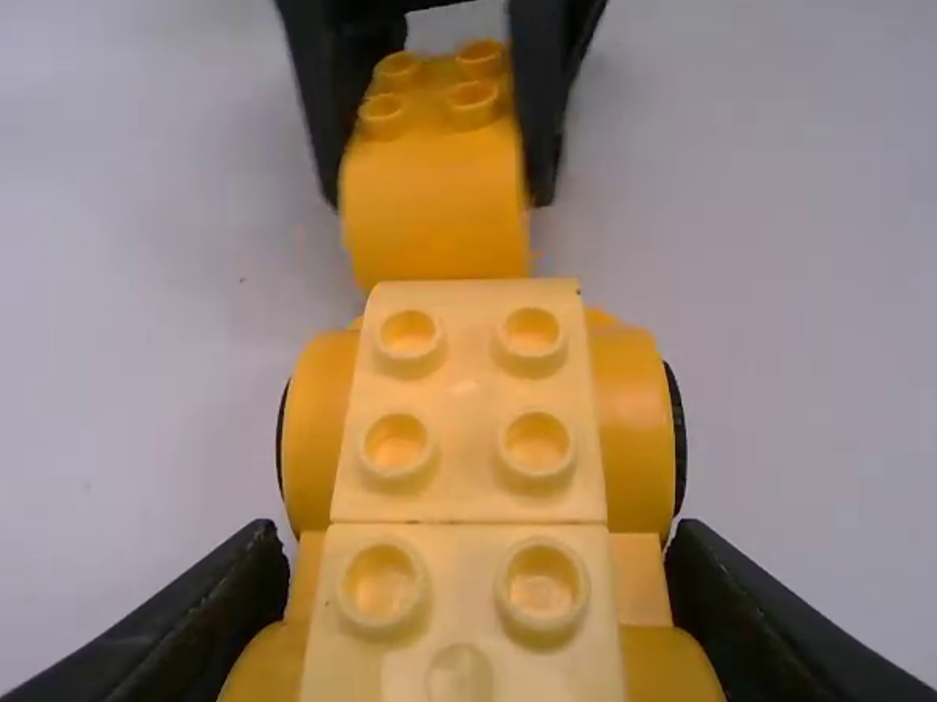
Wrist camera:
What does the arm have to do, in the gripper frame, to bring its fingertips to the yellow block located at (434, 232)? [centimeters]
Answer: Left 0.6 centimeters, up 4.0 centimeters, forward 3.6 centimeters
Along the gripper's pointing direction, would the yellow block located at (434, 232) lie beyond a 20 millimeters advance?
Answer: Yes
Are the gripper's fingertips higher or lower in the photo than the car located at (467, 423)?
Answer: Lower
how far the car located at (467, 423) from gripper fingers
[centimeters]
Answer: 2.9 centimeters
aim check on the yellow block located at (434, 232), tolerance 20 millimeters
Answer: No
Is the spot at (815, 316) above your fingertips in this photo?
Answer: Yes
